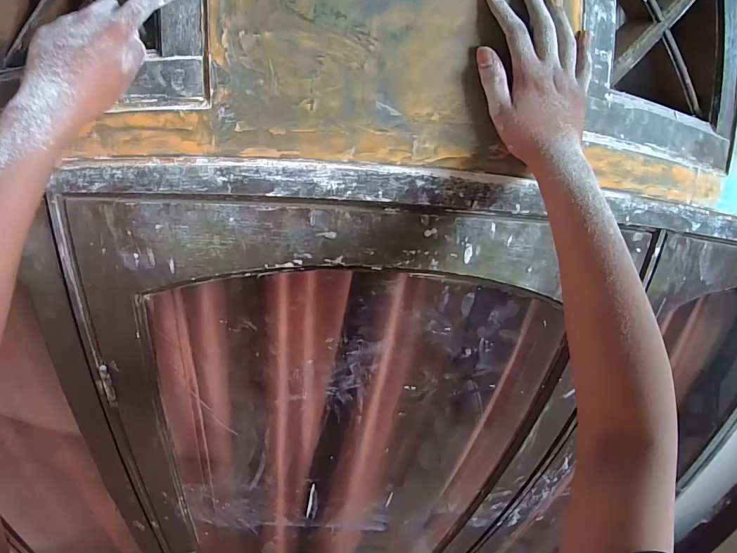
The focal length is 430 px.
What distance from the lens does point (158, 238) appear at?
42.0cm

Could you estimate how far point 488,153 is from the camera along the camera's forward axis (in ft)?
1.311

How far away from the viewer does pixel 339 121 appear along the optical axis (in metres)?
0.371

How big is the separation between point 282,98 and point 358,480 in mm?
896

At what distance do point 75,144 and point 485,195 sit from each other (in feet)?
1.366

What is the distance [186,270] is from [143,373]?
0.187m

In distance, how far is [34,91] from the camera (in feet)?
0.699

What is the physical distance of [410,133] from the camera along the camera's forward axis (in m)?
0.384

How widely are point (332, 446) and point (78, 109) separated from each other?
0.827 metres

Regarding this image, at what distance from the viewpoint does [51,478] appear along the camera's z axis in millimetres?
1048

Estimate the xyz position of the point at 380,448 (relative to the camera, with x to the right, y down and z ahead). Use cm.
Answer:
(4.2, 37.4, 90.4)

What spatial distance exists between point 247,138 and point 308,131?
0.186 feet

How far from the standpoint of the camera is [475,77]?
1.179ft

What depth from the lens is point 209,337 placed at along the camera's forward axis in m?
0.782

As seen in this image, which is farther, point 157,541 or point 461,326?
point 157,541

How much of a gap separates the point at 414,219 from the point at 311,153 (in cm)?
12.7

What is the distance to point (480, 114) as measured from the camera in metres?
0.378

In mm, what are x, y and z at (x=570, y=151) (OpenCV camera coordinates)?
(190, -105, 351)

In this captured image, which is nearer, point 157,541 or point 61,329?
point 61,329

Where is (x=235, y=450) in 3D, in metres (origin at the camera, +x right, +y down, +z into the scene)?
(-0.311, 0.444, 0.990)
